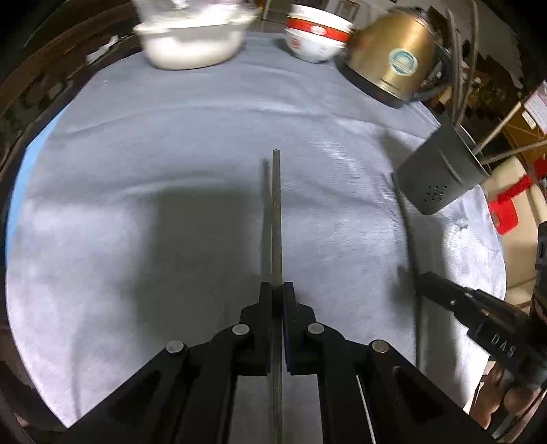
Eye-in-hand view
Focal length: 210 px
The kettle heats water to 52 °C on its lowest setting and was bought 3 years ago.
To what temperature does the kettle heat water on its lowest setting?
52 °C
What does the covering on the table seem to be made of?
It seems to be made of a smooth, slightly shiny fabric.
Depth of the holder at (441, 181) from the viewer, in inches? Roughly is fine.
6 inches.
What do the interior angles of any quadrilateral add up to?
They add up to 360 degrees.
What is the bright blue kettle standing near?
The kettle is gold and black, not blue; it's near the bowls.
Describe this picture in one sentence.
Black gripper jaws are at a thin stick above a grey-covered table, with a kettle, bowls and a holder of sticks at the far side and a hand at the right edge.
